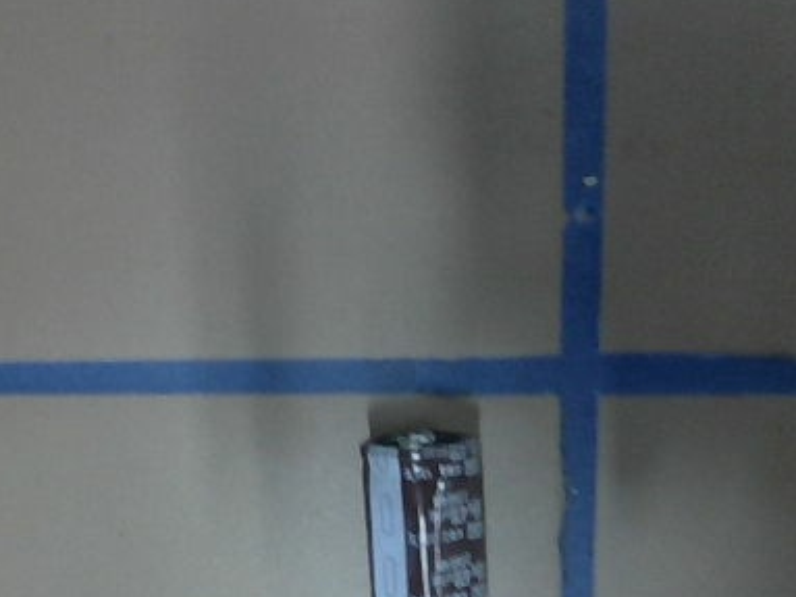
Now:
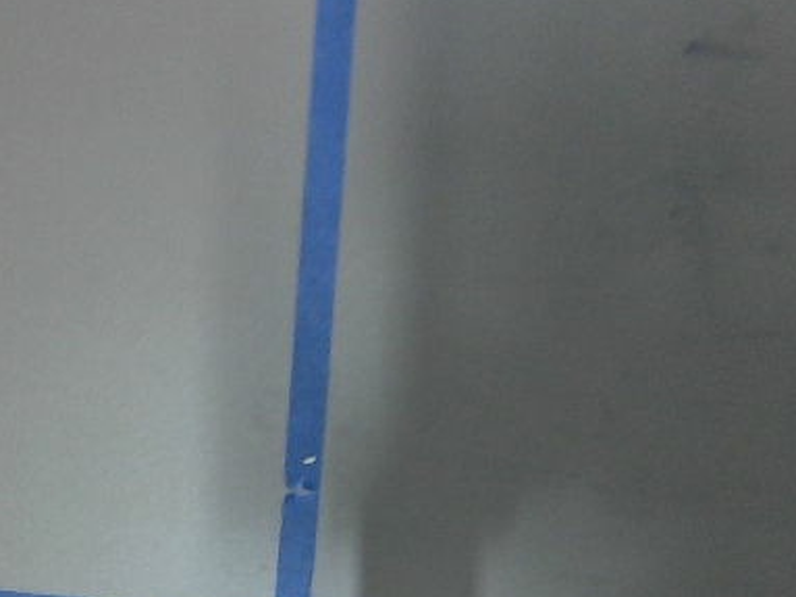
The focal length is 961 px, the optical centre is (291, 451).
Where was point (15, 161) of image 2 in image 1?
out of view
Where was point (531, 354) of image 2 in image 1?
out of view
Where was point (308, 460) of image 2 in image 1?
[588, 181]
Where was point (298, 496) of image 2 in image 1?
[579, 221]
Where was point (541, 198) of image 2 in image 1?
out of view
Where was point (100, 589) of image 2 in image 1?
[374, 347]
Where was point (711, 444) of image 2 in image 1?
out of view
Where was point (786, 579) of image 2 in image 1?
out of view
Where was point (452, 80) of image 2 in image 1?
out of view
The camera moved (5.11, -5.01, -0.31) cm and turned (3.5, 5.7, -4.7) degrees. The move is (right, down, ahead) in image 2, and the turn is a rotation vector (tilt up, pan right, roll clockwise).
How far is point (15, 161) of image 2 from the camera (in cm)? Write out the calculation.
Match in image 1: out of view, so can't triangulate
Estimated depth ~ 25.9 cm
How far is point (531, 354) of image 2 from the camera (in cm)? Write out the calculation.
Match in image 1: out of view, so can't triangulate
Estimated depth ~ 24.8 cm
